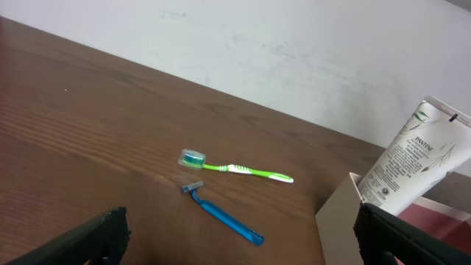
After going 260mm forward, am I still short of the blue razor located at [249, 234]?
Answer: no
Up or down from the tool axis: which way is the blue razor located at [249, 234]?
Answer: down
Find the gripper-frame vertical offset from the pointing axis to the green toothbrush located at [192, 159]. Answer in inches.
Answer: down: 4.4in
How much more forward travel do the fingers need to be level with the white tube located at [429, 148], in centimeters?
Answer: roughly 12.9cm
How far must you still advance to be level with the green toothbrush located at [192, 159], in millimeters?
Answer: roughly 218mm
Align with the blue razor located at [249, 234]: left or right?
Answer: right
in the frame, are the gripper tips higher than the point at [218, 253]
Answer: yes
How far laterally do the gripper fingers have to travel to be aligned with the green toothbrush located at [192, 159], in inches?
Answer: left: 2.5in
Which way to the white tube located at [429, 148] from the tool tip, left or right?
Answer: right
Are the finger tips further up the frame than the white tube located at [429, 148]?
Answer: no
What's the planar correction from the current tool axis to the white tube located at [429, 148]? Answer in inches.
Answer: right: 7.3in; down: 1.6in
